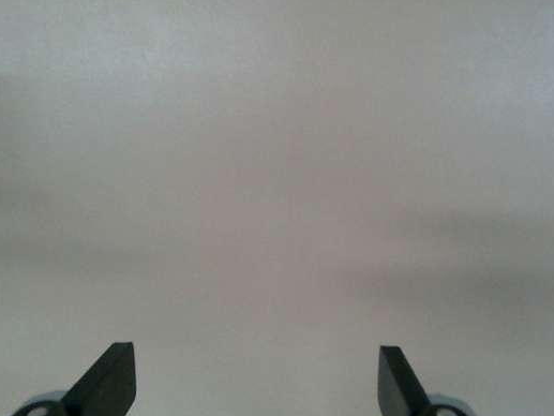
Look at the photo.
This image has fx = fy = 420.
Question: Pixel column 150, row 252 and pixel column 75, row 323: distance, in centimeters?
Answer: 16.4 cm or so.

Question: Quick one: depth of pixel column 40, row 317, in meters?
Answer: About 0.614 m from the camera.

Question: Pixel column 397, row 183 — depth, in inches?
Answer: Somewhere near 20.7 in.

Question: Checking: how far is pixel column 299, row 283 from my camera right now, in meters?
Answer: Somewhere near 0.567 m.

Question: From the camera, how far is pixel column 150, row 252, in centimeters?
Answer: 57.6 cm.

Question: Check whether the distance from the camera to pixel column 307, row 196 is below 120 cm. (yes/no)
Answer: yes

